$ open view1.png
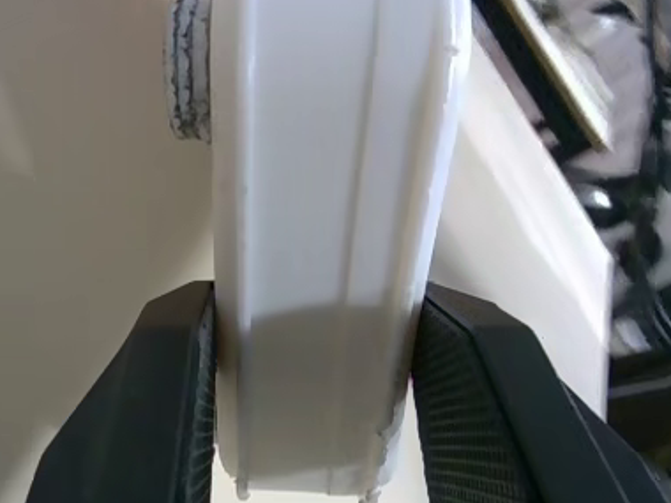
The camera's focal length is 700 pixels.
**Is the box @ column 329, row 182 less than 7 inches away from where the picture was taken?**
Yes

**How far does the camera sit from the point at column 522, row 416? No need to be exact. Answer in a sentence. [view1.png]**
Along the camera's viewing axis, the point at column 522, row 416 is 3 inches out.

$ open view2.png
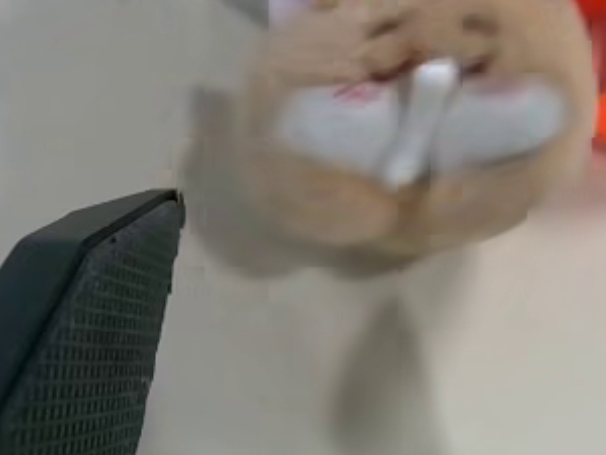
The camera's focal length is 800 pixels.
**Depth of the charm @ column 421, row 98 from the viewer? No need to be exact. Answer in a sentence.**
In camera coordinates, the charm @ column 421, row 98 has a depth of 5 inches.

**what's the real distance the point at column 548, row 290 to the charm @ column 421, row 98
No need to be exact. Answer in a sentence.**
The direct distance between the point at column 548, row 290 and the charm @ column 421, row 98 works out to 3 inches.

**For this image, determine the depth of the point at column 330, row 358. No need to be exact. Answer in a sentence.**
The depth of the point at column 330, row 358 is 8 inches.

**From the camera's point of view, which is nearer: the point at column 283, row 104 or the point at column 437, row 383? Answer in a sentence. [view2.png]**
In the depth comparison of the point at column 283, row 104 and the point at column 437, row 383, the closer one is the point at column 283, row 104.

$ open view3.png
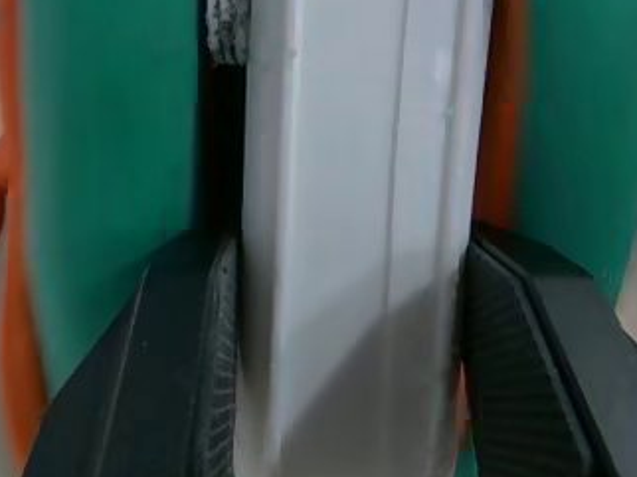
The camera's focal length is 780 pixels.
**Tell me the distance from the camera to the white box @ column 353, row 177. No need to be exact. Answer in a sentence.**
Measured from the camera, the white box @ column 353, row 177 is 3 inches away.

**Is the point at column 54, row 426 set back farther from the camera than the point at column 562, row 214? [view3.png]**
No

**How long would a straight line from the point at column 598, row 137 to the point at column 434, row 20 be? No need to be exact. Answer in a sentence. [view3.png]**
The distance separating the point at column 598, row 137 and the point at column 434, row 20 is roughly 1 inch.

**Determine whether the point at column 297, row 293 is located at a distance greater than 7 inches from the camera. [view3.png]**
No

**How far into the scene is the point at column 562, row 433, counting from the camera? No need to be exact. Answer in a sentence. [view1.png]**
The camera is separated from the point at column 562, row 433 by 3 inches.

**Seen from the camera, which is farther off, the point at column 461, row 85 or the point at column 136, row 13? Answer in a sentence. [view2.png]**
Between the point at column 136, row 13 and the point at column 461, row 85, the one that lies farther from the camera is the point at column 136, row 13.

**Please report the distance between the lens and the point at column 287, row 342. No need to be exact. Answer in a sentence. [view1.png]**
Along the camera's viewing axis, the point at column 287, row 342 is 3 inches out.

